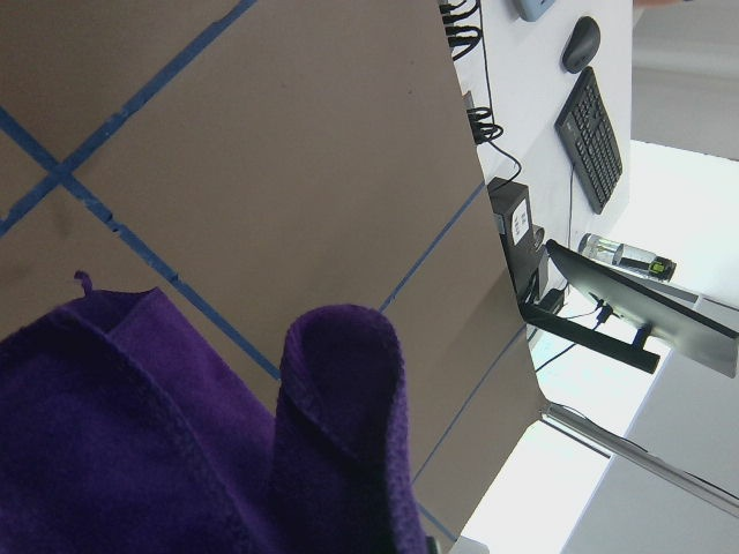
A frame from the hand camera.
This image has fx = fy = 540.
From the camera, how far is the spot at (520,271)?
107.1 centimeters.
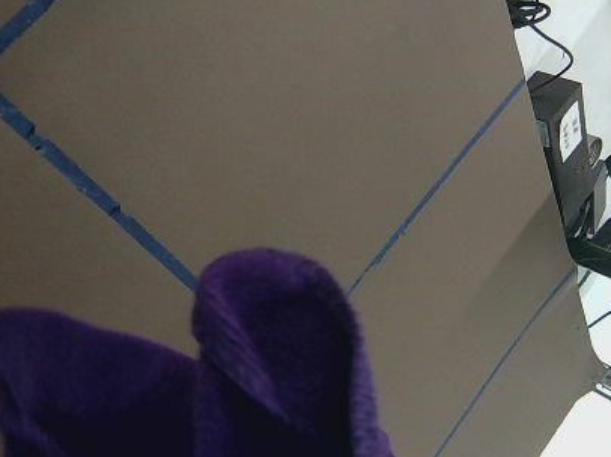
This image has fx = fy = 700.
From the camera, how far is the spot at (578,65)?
101.9 centimeters.
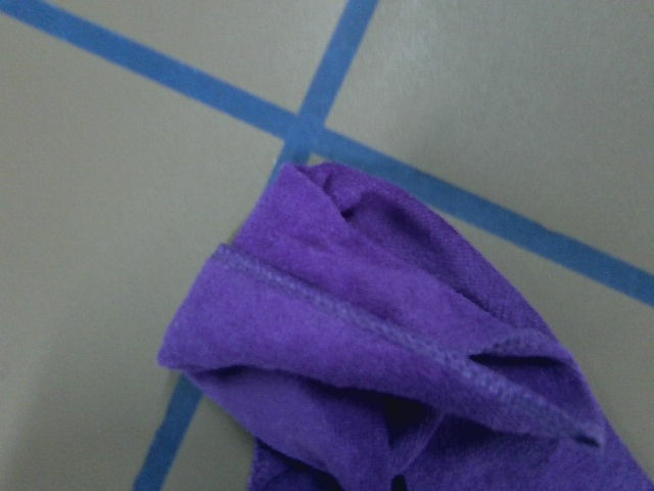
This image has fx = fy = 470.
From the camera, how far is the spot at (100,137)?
16.9 centimeters.
